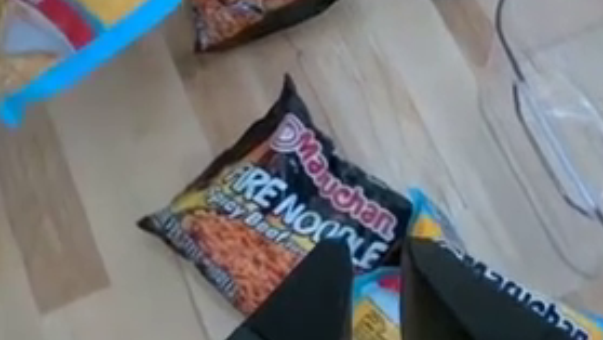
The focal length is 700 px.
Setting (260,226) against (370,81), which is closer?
(260,226)

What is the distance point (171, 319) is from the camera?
1.385ft

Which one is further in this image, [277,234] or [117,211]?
[117,211]

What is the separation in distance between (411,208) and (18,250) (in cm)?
24.5

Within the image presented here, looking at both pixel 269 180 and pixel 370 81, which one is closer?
pixel 269 180

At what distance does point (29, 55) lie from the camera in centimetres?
37.4

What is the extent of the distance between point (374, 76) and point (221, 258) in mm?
160

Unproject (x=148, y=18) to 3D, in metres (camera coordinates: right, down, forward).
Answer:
(-0.087, -0.085, 0.394)

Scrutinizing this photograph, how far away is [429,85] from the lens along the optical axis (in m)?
0.455

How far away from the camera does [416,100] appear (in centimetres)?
45.2

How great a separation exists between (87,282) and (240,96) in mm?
151

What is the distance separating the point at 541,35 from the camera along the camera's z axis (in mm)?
461

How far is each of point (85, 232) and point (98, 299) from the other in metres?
0.043

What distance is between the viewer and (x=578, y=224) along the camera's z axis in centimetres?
42.5

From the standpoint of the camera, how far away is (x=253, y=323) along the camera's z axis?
7.6 centimetres

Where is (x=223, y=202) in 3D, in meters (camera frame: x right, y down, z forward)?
(-0.043, 0.018, 0.391)

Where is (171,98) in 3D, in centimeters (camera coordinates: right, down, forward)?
(-8.5, -4.7, 46.1)

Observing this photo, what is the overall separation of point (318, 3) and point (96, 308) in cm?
23.4

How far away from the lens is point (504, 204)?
431 millimetres

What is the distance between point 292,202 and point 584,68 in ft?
0.718

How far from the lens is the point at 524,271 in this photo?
419 millimetres
